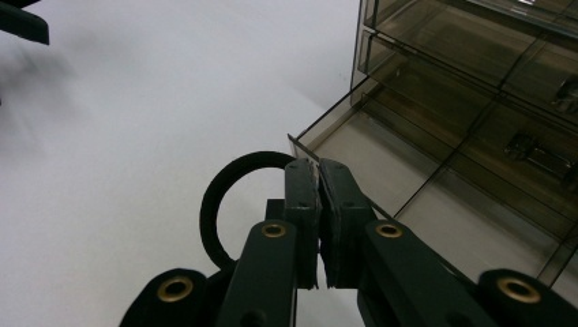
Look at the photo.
Given point column 217, row 96 and the lowest drawer at pixel column 368, row 157, return the one closer to the camera.
=> The lowest drawer at pixel column 368, row 157
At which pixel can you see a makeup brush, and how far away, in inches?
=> Not found
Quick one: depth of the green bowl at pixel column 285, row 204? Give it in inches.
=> Not in the image
